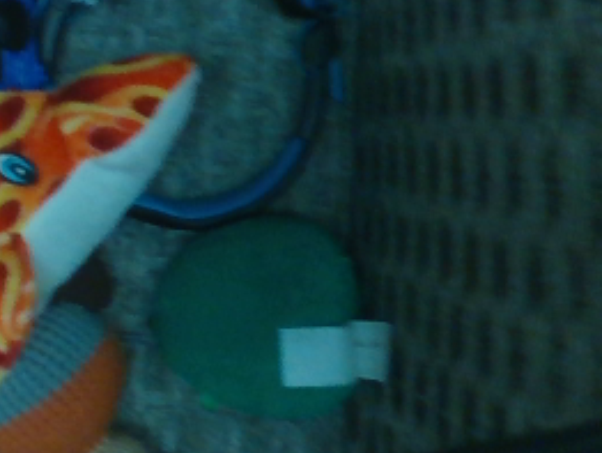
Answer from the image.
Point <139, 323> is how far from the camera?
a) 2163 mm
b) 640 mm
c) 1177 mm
b)
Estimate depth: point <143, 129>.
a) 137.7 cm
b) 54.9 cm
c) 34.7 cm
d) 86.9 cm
b)
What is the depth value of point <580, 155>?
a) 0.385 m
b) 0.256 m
a)
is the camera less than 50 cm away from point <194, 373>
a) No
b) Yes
a)
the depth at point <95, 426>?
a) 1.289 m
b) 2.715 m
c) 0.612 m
c)
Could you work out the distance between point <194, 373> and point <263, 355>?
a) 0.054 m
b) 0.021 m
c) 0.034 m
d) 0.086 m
c)
